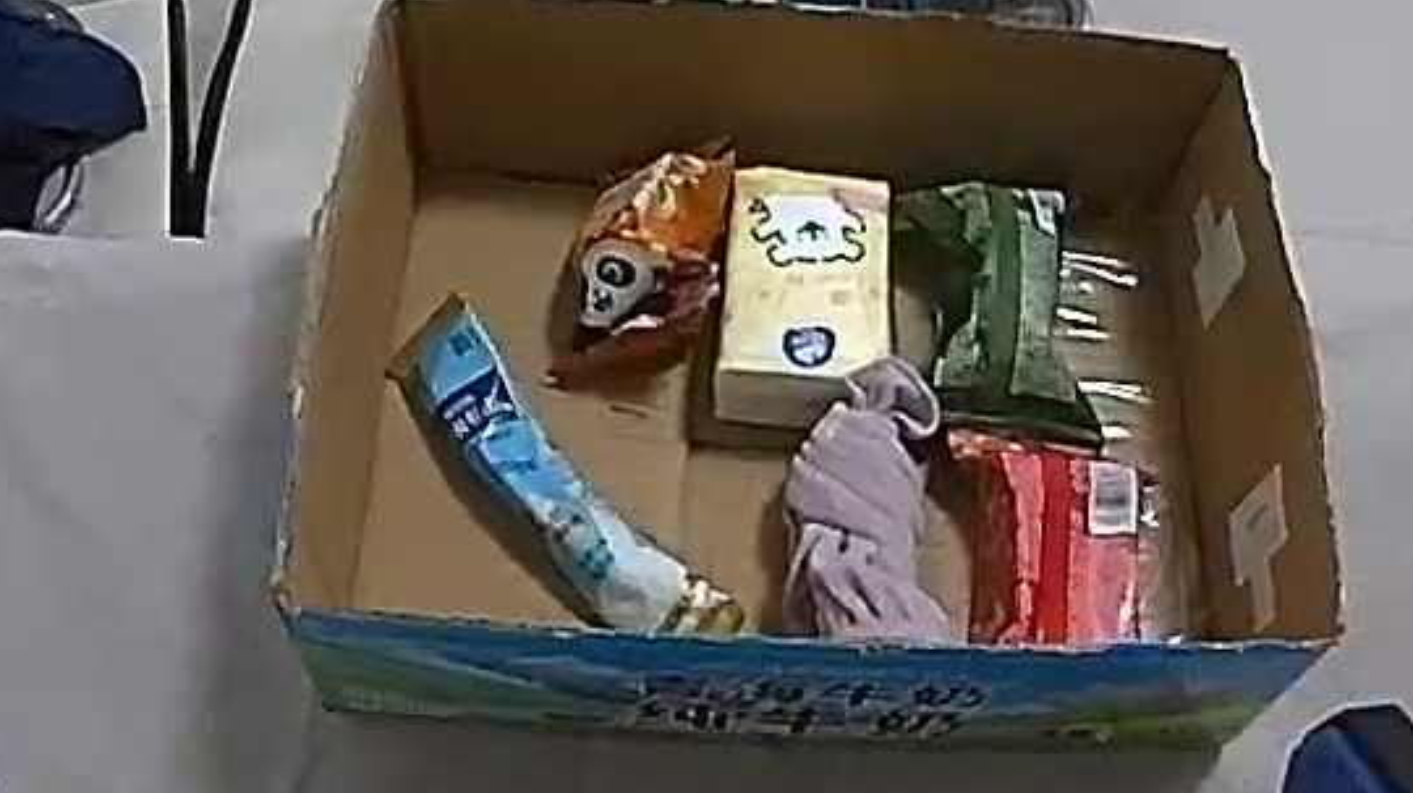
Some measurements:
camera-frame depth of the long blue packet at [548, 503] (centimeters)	56
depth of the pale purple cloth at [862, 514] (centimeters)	55
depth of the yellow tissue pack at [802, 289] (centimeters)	60
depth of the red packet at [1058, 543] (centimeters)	55
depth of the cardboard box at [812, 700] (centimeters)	49
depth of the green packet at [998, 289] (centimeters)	59
